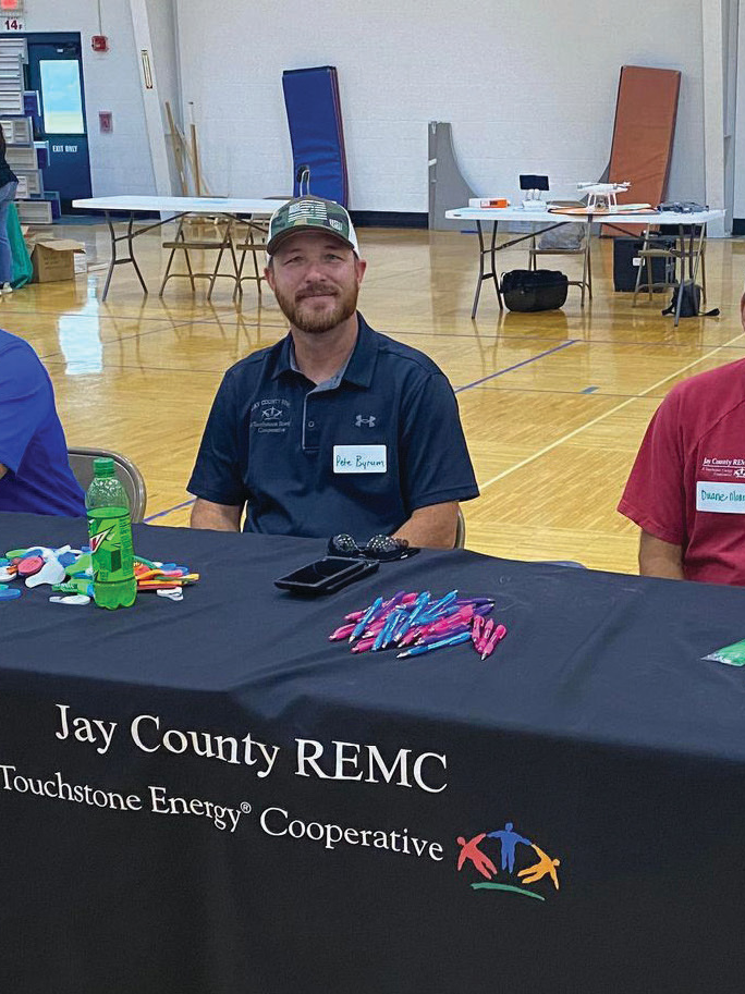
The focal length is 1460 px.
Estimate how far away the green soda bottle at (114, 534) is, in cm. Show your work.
Edge pixels: (105, 457), (118, 609)
Physical span parallel to the image plane ≈ 21.5 cm
Apparent span = √((118 − 105)² + (609 − 457)²) = 153 px
Distance = focal length × physical span / apparent span = 1460 × 21.5 / 153 = 205.2 cm
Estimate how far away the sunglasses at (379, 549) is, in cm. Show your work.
Edge pixels: (327, 546), (420, 549)
Physical span parallel to the image plane ≈ 14.4 cm
Apparent span = √((420 − 327)² + (549 − 546)²) = 93 px
Distance = focal length × physical span / apparent span = 1460 × 14.4 / 93 = 226.1 cm
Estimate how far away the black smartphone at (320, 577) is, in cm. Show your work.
Edge pixels: (274, 585), (379, 563)
Physical span parallel to the image plane ≈ 15.6 cm
Apparent span = √((379 − 274)² + (585 − 563)²) = 107 px
Distance = focal length × physical span / apparent span = 1460 × 15.6 / 107 = 212.9 cm
